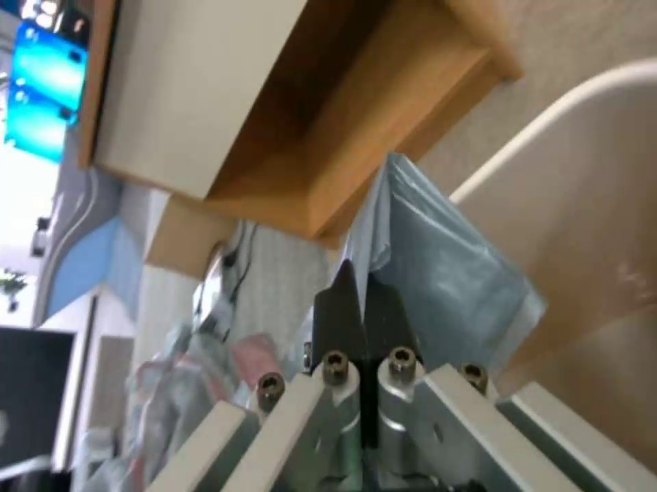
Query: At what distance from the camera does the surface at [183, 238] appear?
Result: about 1133 mm
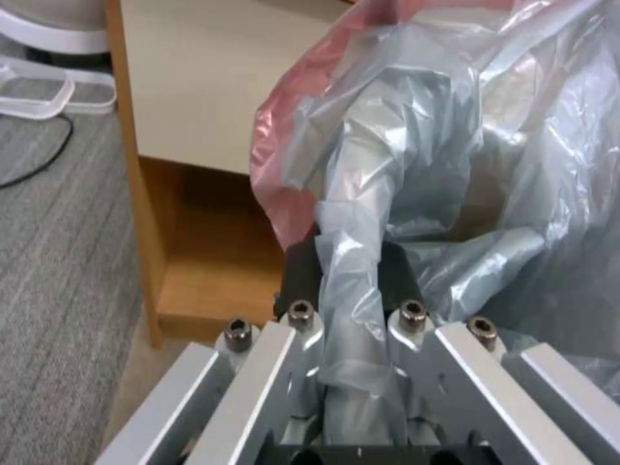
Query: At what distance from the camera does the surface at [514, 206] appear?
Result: about 132 mm
